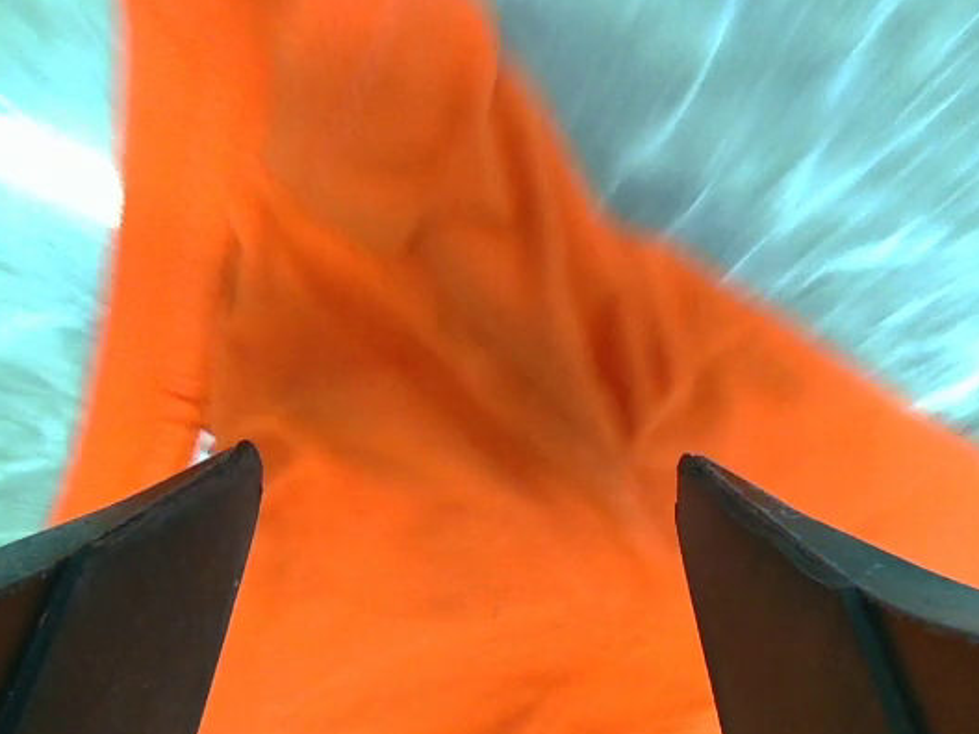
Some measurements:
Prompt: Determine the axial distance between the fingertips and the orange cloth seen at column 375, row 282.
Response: about 4.2cm

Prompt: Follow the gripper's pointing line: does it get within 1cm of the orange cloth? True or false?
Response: false

